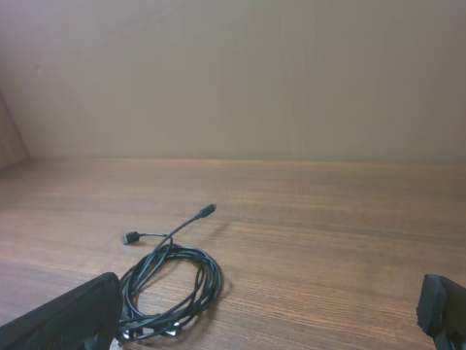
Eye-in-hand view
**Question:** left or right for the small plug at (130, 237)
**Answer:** Left

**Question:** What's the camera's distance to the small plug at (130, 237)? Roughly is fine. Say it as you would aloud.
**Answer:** Forty-six centimetres

